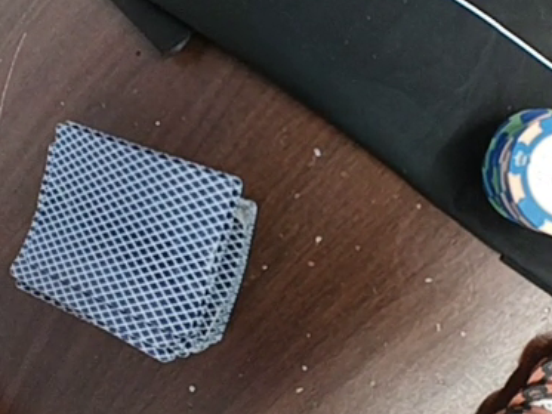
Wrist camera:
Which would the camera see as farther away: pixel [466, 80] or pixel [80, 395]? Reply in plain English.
I'd go with pixel [80, 395].
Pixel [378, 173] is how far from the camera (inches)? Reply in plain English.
Roughly 7.6 in from the viewpoint.
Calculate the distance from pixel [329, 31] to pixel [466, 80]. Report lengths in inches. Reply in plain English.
I'd say 2.3 in.
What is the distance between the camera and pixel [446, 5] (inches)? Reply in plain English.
The camera is 7.2 in from pixel [446, 5].
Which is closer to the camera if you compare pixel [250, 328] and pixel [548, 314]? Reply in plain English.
Pixel [548, 314] is the nearer one.
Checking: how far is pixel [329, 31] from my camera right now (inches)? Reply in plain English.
I'd say 7.5 in.
